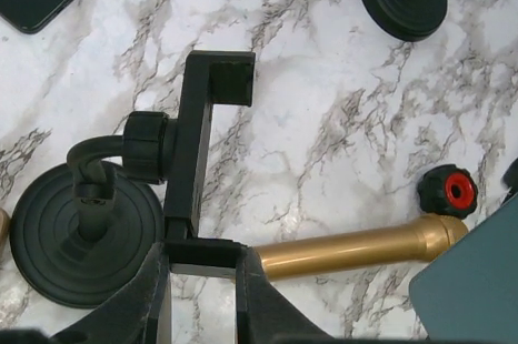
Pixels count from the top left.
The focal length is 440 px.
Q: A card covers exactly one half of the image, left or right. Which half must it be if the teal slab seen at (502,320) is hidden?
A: Right.
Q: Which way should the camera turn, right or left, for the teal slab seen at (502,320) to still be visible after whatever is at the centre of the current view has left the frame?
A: Right.
